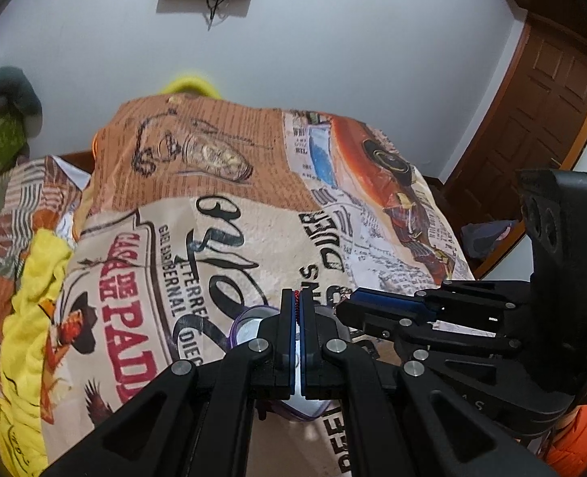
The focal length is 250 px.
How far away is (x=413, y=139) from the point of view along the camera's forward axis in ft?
5.207

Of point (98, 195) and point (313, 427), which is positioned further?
point (98, 195)

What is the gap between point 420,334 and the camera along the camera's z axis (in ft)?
0.340

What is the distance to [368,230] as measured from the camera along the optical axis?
391 millimetres

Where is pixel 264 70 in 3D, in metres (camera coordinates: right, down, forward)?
(-0.146, -0.821, 1.005)

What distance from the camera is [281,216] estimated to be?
32.9 cm

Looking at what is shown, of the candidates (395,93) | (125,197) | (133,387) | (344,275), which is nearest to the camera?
(133,387)

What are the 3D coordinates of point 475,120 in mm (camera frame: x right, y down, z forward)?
(1528, -993, 1494)

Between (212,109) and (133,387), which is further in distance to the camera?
(212,109)

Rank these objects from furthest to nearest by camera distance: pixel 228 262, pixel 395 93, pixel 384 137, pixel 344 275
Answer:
1. pixel 395 93
2. pixel 384 137
3. pixel 344 275
4. pixel 228 262

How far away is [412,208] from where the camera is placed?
0.527 m

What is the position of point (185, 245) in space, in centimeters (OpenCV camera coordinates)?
(-11.8, 0.8, 25.4)

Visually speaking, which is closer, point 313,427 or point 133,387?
point 133,387

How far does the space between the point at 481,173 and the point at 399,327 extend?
2130 millimetres

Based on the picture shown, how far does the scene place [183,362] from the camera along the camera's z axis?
67 millimetres

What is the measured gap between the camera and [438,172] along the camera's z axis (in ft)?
6.435

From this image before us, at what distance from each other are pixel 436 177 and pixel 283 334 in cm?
240.7

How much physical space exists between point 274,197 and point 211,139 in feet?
0.647

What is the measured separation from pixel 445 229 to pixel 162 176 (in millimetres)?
590

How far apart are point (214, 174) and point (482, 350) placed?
38.5 cm

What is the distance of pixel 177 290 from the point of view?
196 millimetres

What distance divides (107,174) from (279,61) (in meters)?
1.047

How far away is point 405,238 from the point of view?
47.0 cm
